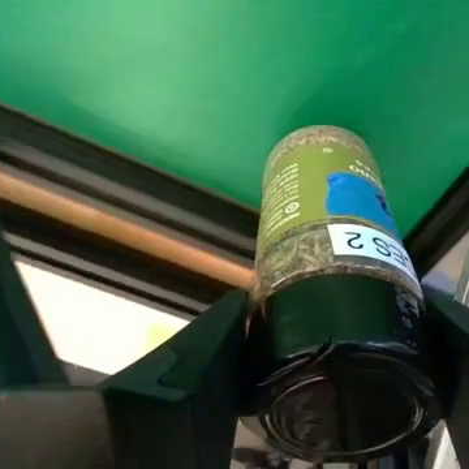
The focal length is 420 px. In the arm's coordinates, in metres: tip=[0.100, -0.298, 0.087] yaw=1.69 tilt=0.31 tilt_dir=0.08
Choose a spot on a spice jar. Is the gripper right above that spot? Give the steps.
Spice jar: pixel (328, 207)
Where the gripper would land: (324, 312)
Error right in the image ≈ 0.001 m
Error up in the image ≈ 0.022 m
Image right, in the arm's axes = (cos(yaw), sin(yaw)) = (cos(1.69), sin(1.69)) = (-0.119, 0.993)
Image up, in the arm's axes = (-sin(yaw), cos(yaw)) = (-0.993, -0.119)
Move = error right * image right + error up * image up = 0.001 * (-0.119, 0.993) + 0.022 * (-0.993, -0.119) = (-0.022, -0.002) m
New position = tip + move = (0.100, -0.298) + (-0.022, -0.002) = (0.078, -0.300) m
Length of the move = sqrt((-0.022)^2 + (-0.002)^2) = 0.022 m
Lined up (within 0.02 m)? 0.022 >= 0.02, so no
